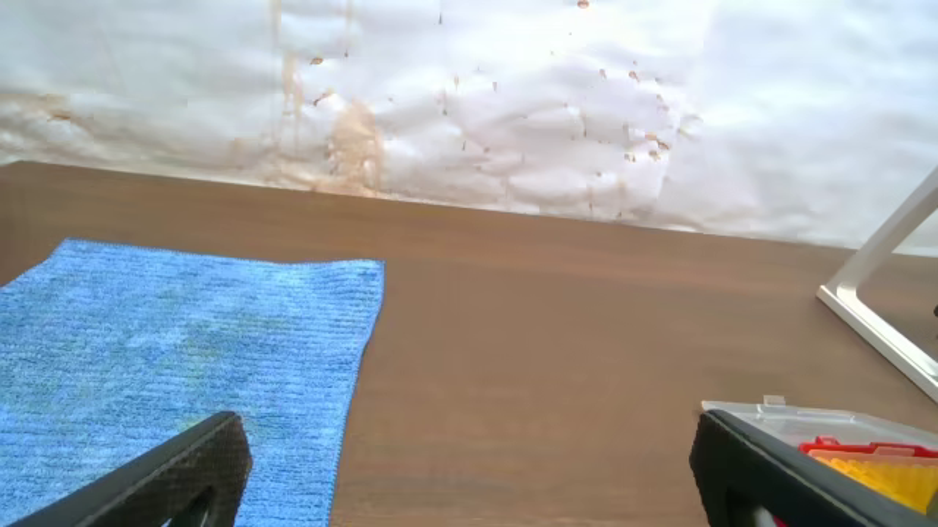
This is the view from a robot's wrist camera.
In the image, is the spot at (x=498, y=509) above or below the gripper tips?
below

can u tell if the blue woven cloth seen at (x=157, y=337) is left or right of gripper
left

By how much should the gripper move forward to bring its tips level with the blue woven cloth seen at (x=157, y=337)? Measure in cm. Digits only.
20.3

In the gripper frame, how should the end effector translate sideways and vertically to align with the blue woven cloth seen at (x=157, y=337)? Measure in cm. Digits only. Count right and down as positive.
(-23.7, 13.0)

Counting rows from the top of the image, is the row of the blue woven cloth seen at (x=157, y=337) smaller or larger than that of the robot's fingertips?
smaller

